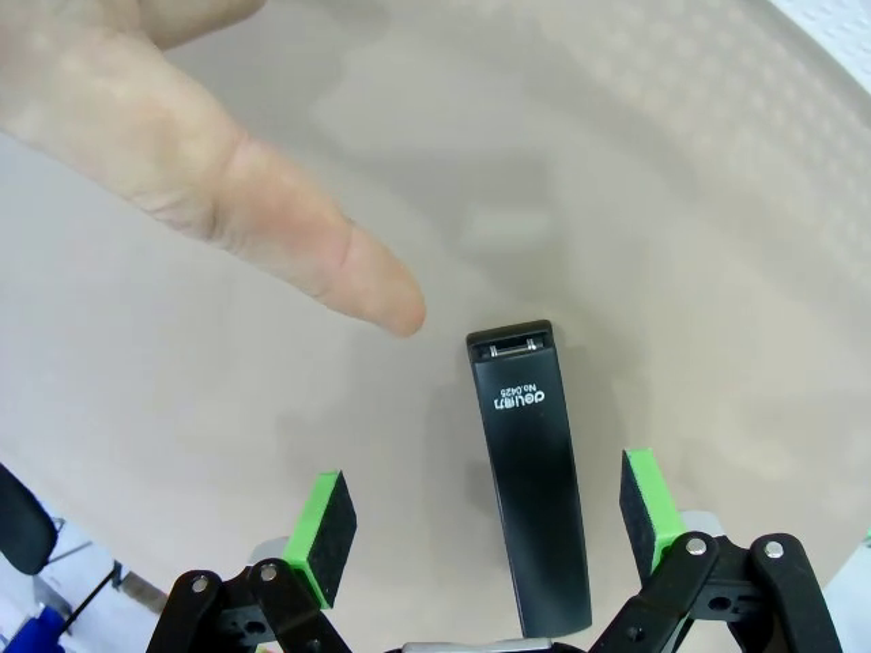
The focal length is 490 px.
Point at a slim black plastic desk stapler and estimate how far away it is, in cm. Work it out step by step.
Position in the image: (534, 489)
Endpoints: (495, 488), (576, 472)
Size in pixels = sqrt((576 - 495)^2 + (488 - 472)^2) = 83 px
True size: about 2.8 cm
Depth = focal length * true size / size in pixels = 490 * 2.8 / 83 = 16.5 cm
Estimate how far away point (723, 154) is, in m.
0.163
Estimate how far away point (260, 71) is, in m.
0.170
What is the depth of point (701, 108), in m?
0.160
